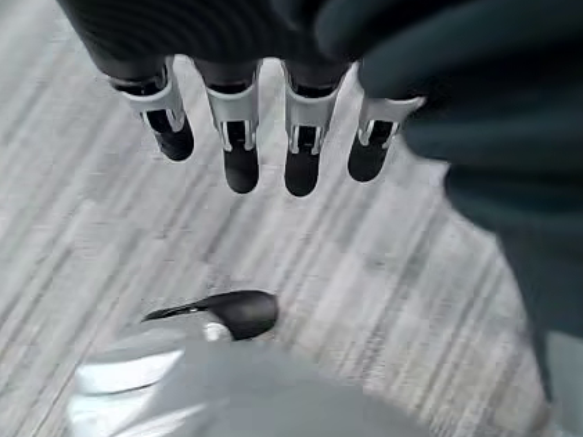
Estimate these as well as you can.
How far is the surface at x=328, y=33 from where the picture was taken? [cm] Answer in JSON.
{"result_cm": 6.9}
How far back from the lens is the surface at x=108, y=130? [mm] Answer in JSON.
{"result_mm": 546}
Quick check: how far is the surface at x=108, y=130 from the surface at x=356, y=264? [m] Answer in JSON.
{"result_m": 0.350}
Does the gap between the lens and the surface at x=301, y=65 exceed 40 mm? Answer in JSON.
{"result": true}
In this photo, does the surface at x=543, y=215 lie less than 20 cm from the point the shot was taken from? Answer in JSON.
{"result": true}
